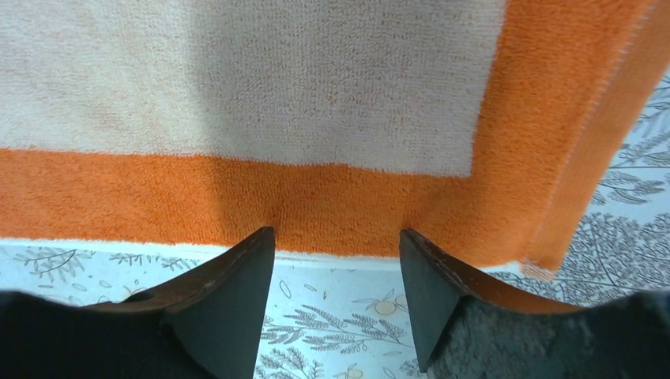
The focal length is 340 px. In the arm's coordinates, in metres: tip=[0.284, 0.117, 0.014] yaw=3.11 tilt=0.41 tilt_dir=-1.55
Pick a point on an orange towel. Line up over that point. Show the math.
Orange towel: at (210, 118)
Where the gripper would land: (336, 221)
Gap right in the picture ≈ -0.050 m
Gap up in the picture ≈ 0.048 m
Picture right, in the arm's axes = (cos(yaw), sin(yaw)) = (cos(3.11), sin(3.11)) = (-1.000, 0.032)
Picture up, in the arm's axes = (-sin(yaw), cos(yaw)) = (-0.032, -1.000)
Move = gap right × picture right + gap up × picture up = -0.050 × (-1.000, 0.032) + 0.048 × (-0.032, -1.000) = (0.048, -0.050) m
Goal = tip + move = (0.284, 0.117) + (0.048, -0.050) = (0.332, 0.067) m
Length of the move = √(0.048² + (-0.050)²) = 0.069 m
Lined up to begin with (within 0.02 m)? 0.069 ≥ 0.02, so no
